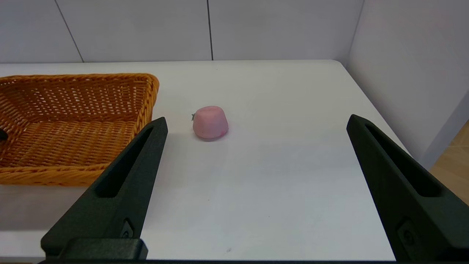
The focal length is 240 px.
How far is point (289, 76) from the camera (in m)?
0.617
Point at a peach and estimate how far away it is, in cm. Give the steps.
Position in the image: (210, 123)
Endpoints: (203, 107), (215, 139)
Size in the image = √((215 - 203)² + (139 - 107)²) = 34 px
Actual size ≈ 6.3 cm
Depth = focal length × actual size / size in the image = 240 × 6.3 / 34 = 44.5 cm
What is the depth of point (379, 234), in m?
0.292
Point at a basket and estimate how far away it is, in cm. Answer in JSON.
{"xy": [73, 110], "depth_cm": 47.0}
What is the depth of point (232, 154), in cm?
41.2
